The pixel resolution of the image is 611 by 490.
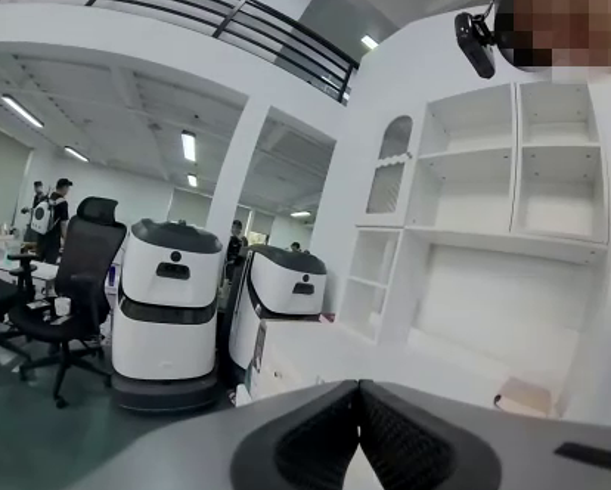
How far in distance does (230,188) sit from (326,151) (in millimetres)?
1432

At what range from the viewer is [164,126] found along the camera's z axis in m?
3.145

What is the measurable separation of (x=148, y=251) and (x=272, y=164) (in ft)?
9.960

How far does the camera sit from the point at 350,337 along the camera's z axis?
0.898 metres

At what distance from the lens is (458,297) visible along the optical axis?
82.4cm

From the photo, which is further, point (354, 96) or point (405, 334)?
point (354, 96)

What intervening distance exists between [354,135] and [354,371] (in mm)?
2002

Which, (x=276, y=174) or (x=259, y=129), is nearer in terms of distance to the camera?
(x=259, y=129)

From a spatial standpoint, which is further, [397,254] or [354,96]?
[354,96]

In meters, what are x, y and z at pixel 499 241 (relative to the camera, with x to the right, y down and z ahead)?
(0.636, -0.031, 0.570)

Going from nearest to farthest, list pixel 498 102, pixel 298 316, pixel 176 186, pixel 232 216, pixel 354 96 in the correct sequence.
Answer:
pixel 498 102
pixel 298 316
pixel 232 216
pixel 354 96
pixel 176 186

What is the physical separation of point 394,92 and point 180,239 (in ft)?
6.205

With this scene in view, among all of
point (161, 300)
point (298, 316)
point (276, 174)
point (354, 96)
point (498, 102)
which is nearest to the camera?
point (498, 102)

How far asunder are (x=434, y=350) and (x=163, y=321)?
1.326 meters

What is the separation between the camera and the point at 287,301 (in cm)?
140.9

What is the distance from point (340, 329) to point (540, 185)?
3.539 ft

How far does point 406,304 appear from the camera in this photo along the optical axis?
0.890 m

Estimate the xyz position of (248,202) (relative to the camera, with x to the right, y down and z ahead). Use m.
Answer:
(-1.492, -1.104, 5.932)

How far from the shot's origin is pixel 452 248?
35.79 inches

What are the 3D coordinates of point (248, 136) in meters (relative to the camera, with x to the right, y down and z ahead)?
(-0.526, -0.968, 1.959)

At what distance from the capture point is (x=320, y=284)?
1.558 metres

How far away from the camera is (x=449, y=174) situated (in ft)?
2.854

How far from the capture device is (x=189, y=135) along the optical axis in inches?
112.82
